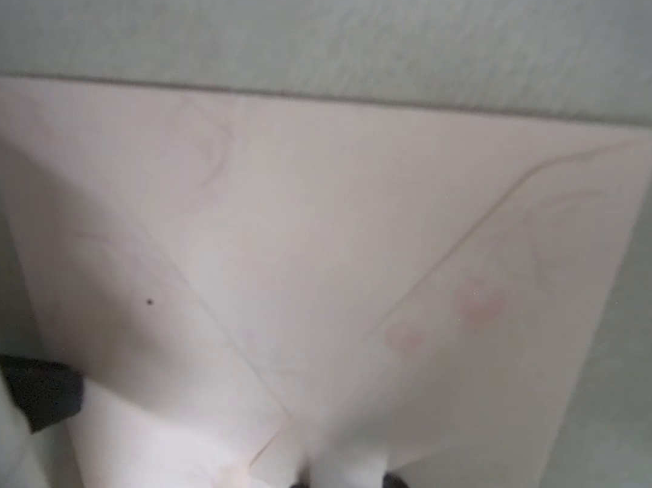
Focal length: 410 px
[request] Next, the distance between the spot at (367,260) and the spot at (446,447). (in millimetres)
[reply] 42mm
[request] Please give distance of the spot at (46,152) from the spot at (239,116). (in millimetres)
[reply] 34mm
[request] What's the straight distance from the spot at (269,319) over to the spot at (265,286)? (in millimetres)
[reply] 6mm
[request] Tell me if the spot at (239,116) is beyond 90mm from the camera. (yes/no)
[reply] no
[request] From where this photo was taken, how far away is the spot at (367,260)? (in millimetres)
[reply] 66mm
